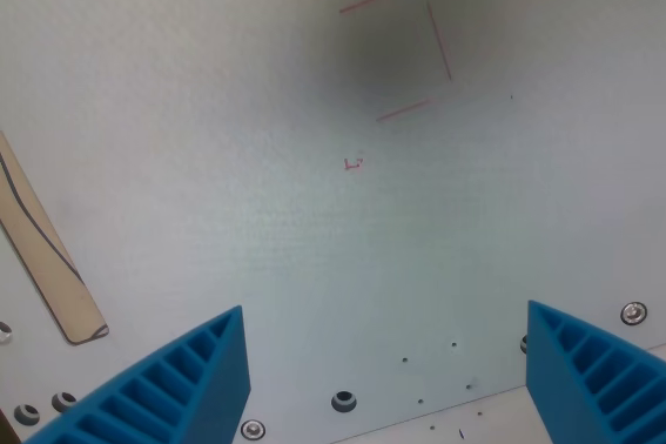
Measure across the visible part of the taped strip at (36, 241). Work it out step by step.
Real span ≈ 2.2 cm
Endpoints: (16, 252), (56, 231)
Span in the image = √((56 − 16)² + (252 − 231)²) = 45 px
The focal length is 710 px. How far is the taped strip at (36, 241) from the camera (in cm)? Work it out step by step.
Depth = focal length × real span ÷ span in the image = 710 × 2.2 ÷ 45 = 34.7 cm
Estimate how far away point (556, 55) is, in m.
0.31
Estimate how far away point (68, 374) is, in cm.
36.6
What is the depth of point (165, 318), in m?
0.35
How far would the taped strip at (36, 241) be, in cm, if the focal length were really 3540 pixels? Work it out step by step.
Depth = focal length × real span ÷ span in the image = 3540 × 2.2 ÷ 45 = 173.1 cm
